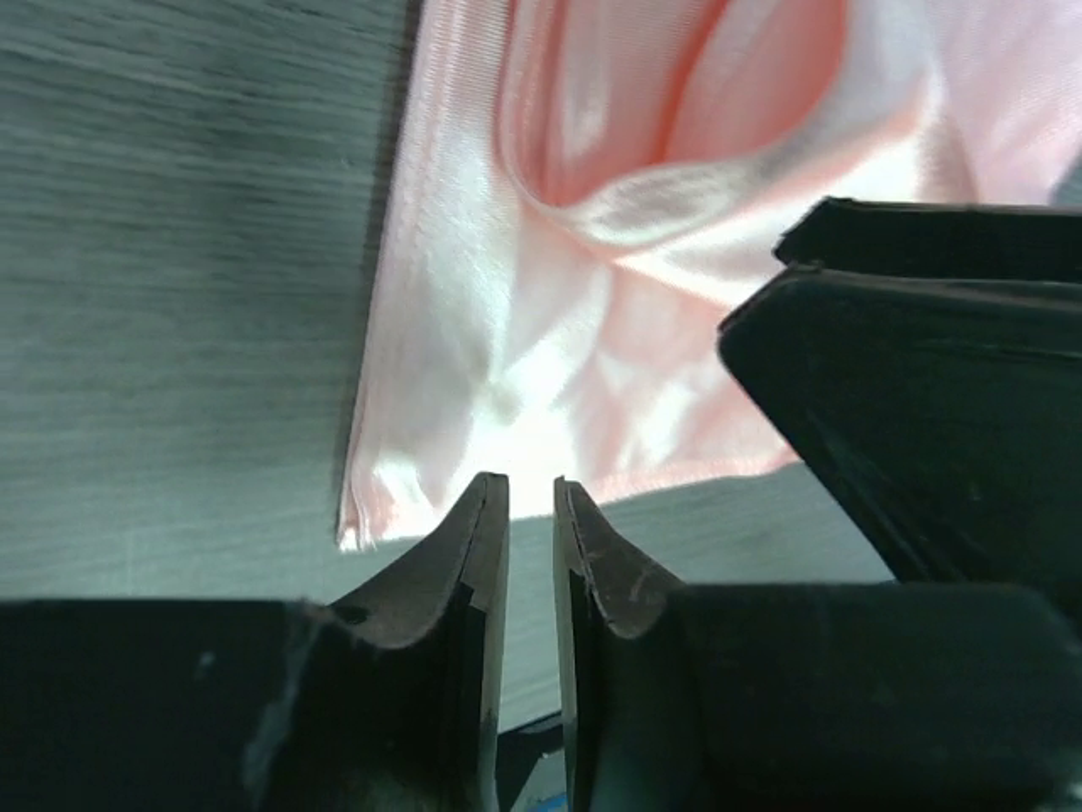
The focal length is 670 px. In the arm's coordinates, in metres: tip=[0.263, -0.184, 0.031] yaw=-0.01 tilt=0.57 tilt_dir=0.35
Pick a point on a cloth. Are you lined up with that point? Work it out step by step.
Cloth: pixel (611, 159)
Spot straight below the gripper: (475, 426)
Gap right in the image ≈ 0.034 m
Gap up in the image ≈ 0.060 m
Image right, in the arm's axes = (cos(yaw), sin(yaw)) = (cos(-0.01), sin(-0.01)) = (1.000, -0.010)
Image up, in the arm's axes = (-sin(yaw), cos(yaw)) = (0.010, 1.000)
Move = gap right * image right + gap up * image up = 0.034 * (1.000, -0.010) + 0.060 * (0.010, 1.000) = (0.035, 0.060) m
Goal = tip + move = (0.263, -0.184) + (0.035, 0.060) = (0.298, -0.124) m
Length of the move = sqrt(0.035^2 + 0.060^2) = 0.069 m
Lined up (within 0.02 m)? 0.069 >= 0.02, so no
